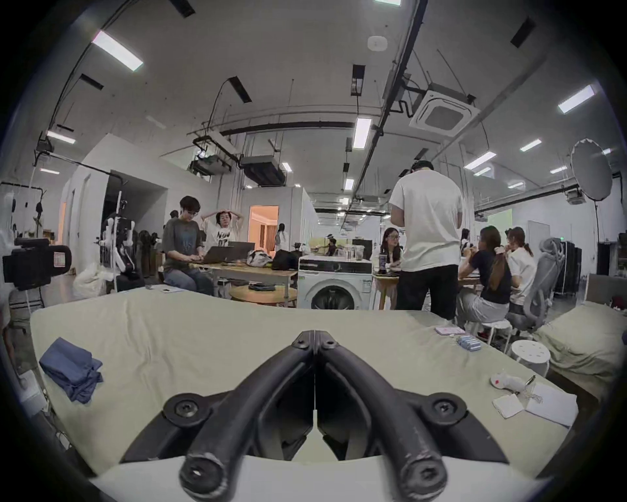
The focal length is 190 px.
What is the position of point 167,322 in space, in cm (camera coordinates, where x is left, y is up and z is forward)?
(63.3, -30.6, 60.2)

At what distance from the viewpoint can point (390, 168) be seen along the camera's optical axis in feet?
26.25

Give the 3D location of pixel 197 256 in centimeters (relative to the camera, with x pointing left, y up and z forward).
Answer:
(116.4, -5.5, 164.0)

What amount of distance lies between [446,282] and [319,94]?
557.4 cm

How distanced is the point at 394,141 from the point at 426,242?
270.12 inches

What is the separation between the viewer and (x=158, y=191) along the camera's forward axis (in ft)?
12.60

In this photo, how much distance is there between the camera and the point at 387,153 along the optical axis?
6865 mm

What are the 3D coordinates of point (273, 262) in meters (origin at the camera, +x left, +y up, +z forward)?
(0.343, -0.100, 1.558)

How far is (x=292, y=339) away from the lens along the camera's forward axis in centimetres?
67.7

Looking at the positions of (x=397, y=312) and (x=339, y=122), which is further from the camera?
(x=339, y=122)

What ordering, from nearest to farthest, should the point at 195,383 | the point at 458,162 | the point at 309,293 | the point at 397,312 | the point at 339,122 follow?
the point at 195,383
the point at 397,312
the point at 309,293
the point at 339,122
the point at 458,162

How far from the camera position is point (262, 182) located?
610.2 cm

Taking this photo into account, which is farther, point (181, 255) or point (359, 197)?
point (359, 197)

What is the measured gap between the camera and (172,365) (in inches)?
14.24

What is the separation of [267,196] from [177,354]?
6.59m

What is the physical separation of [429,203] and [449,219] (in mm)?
171

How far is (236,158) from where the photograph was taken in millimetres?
5198

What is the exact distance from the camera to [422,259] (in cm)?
104.3

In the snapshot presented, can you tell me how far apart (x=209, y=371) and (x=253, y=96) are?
6.29 metres

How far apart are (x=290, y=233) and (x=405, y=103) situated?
5.22m

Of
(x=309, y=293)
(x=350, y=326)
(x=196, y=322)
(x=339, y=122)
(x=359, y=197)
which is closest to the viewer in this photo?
(x=196, y=322)

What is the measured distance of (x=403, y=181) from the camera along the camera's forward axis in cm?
115.0

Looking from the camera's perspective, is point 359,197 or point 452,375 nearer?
point 452,375
